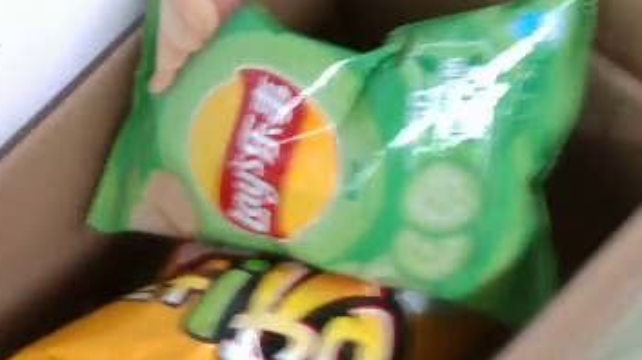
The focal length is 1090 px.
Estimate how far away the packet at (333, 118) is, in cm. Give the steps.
True span ≈ 17.1 cm
Opposite edges: (134, 88), (557, 152)
Apparent span = √((557 − 134)² + (152 − 88)²) = 428 px
Depth = focal length × true span / apparent span = 1090 × 17.1 / 428 = 43.5 cm
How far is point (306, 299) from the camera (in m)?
0.427
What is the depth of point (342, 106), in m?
0.403
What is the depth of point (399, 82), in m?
0.397
